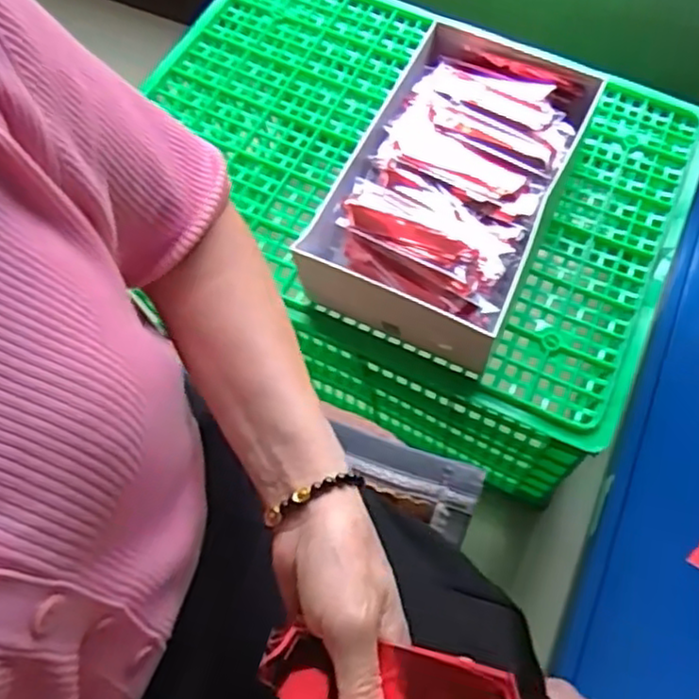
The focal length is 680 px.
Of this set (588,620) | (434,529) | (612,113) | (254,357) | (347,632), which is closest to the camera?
(347,632)

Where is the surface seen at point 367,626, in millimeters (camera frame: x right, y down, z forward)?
(11, 124, 333)

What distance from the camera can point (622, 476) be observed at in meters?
0.890

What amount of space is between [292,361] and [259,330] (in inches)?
0.99

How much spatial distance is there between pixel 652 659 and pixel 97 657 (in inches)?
26.35

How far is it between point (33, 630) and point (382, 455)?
0.327 m

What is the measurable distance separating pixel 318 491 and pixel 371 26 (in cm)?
70.0

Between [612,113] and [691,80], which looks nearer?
[612,113]

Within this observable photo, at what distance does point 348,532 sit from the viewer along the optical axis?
1.155 feet

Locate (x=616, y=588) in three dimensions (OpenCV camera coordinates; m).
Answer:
(0.325, 0.283, 0.824)

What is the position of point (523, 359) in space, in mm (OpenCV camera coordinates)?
(179, 9, 681)

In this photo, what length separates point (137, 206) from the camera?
0.344 meters

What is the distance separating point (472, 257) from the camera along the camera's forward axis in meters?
0.608

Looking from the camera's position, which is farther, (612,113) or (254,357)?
(612,113)

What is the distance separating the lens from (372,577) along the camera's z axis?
1.134ft

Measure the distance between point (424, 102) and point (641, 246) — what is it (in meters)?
0.285

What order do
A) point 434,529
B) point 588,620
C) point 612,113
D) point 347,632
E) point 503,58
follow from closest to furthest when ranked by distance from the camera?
point 347,632 → point 434,529 → point 503,58 → point 612,113 → point 588,620

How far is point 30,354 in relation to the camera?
267mm

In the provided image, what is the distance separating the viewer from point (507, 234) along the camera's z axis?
0.630 meters

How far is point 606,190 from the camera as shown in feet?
2.412

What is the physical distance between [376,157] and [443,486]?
0.328m

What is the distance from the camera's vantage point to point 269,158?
2.620 feet

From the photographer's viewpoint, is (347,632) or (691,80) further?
(691,80)
